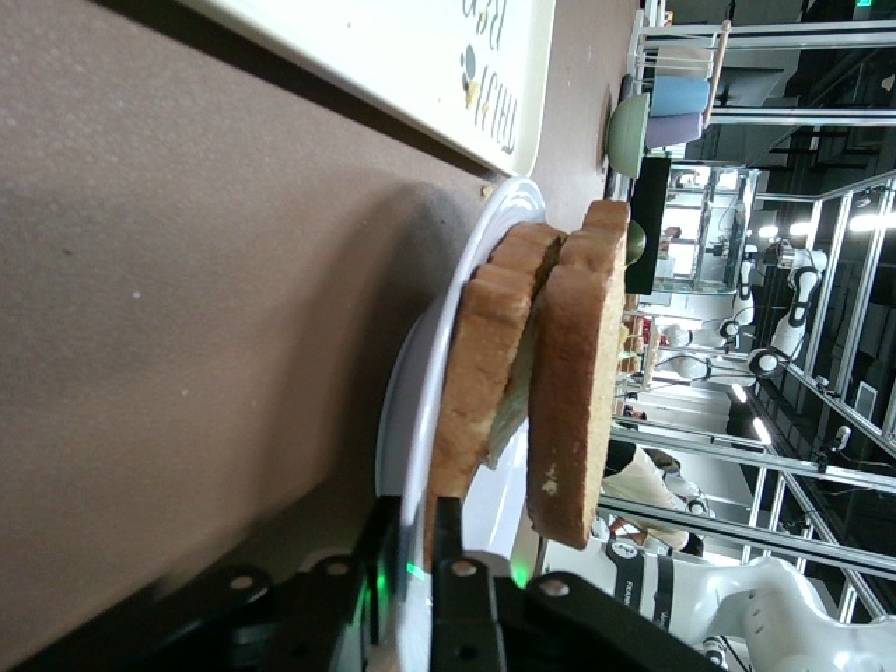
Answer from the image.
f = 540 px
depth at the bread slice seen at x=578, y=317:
16.3 cm
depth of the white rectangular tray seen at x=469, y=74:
23.1 cm
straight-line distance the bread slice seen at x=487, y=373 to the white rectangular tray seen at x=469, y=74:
14.2 cm
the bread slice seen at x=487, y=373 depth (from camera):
16.1 cm
